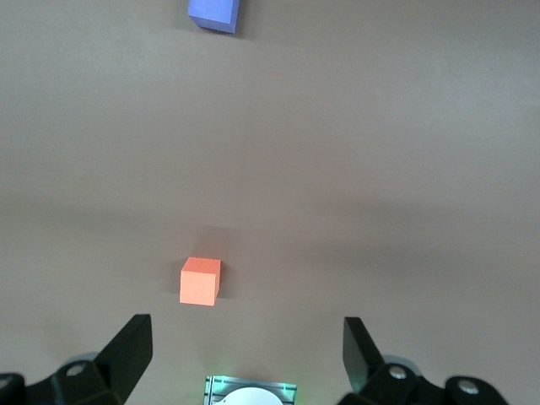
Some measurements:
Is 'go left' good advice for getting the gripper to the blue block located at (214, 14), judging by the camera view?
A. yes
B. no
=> A
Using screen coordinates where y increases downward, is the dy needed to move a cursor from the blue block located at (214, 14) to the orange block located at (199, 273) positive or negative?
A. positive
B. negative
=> A
